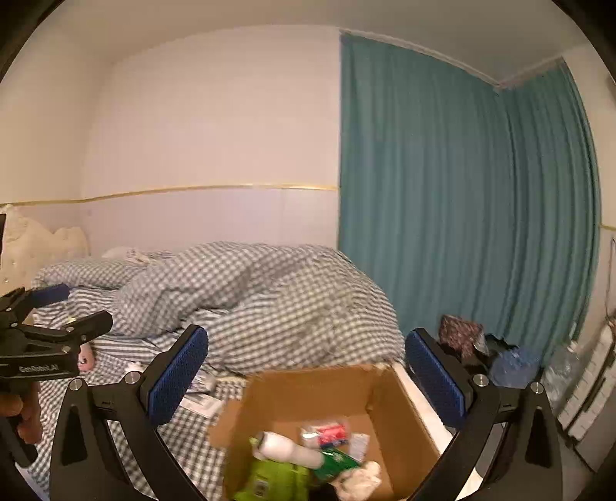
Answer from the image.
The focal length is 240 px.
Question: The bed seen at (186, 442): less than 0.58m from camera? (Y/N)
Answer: Y

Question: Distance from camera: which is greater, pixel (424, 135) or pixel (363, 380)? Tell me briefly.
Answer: Pixel (424, 135).

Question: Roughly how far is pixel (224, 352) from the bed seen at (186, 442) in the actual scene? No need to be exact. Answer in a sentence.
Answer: The distance is about 0.25m.

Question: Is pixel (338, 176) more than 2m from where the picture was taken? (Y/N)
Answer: N

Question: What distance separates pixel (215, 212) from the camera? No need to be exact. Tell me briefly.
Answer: Depth: 1.37m.

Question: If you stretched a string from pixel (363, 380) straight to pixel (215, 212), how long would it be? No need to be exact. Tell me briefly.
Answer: Somewhere around 1.29m.

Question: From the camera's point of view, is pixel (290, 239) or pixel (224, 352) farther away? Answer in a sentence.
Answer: The farther one is pixel (290, 239).

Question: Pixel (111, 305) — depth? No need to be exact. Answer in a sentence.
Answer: The camera is 0.54m from pixel (111, 305).

